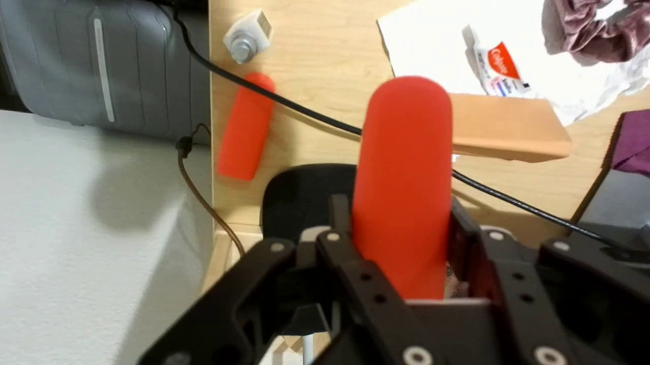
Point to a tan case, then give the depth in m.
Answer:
[508,126], 0.352 m

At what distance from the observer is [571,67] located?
35.9 cm

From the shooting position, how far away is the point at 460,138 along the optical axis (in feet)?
1.137

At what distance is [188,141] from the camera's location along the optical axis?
60.5 centimetres

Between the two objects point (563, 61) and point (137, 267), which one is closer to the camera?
point (563, 61)

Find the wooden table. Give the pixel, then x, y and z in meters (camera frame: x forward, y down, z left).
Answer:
(314, 50), at (0.350, -0.125, 0.013)

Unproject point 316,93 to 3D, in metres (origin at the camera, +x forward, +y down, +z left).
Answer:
(0.374, -0.091, 0.012)

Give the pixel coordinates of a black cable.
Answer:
(314, 115)

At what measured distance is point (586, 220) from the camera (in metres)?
0.475

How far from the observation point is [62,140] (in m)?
0.988

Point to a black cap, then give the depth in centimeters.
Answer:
(304, 195), 41.9 centimeters

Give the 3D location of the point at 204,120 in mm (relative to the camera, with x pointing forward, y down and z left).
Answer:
(971, -166, 323)

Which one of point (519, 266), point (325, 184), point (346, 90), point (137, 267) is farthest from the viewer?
point (137, 267)

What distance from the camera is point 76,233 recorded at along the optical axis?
76.6cm

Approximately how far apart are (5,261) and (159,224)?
0.267 m

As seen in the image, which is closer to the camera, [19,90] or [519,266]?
[519,266]

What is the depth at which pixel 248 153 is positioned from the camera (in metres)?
0.384

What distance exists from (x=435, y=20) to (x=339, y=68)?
0.315 ft

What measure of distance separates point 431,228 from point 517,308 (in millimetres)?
63

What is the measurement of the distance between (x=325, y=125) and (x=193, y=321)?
32.3 centimetres

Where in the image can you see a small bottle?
(249,37)

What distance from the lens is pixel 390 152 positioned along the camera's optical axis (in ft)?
0.486

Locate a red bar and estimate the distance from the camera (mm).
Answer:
[405,152], 147 mm
